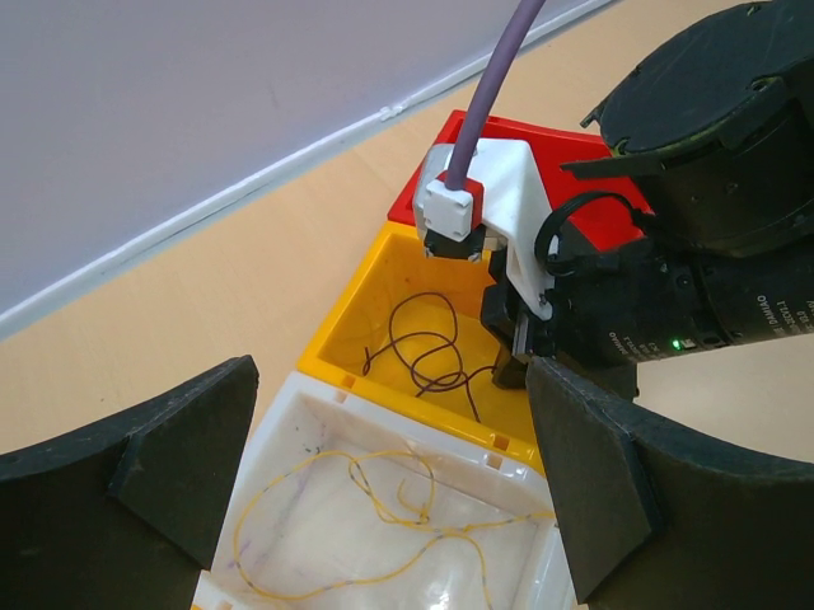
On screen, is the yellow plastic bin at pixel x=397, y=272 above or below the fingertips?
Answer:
above
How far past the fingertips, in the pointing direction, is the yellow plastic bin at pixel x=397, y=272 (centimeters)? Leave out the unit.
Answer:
16.4
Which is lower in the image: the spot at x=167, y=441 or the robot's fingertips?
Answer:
the spot at x=167, y=441
